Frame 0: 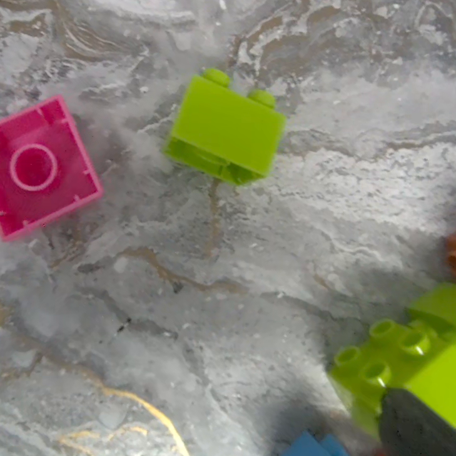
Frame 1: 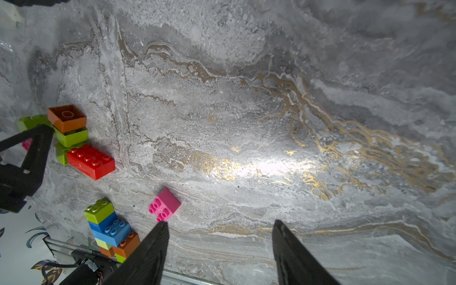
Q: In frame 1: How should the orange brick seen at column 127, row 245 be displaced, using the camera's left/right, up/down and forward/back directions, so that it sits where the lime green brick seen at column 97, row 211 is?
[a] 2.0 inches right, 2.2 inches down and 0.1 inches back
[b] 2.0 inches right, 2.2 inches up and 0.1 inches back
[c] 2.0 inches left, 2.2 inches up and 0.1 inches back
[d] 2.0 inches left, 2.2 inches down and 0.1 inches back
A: c
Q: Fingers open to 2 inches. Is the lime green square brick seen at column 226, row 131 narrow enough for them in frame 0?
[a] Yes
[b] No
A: a
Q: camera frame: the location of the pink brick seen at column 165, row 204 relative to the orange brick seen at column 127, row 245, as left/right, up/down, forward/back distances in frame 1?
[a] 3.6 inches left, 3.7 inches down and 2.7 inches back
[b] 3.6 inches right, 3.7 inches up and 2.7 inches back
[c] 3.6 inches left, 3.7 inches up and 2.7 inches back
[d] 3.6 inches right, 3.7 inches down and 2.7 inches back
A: b
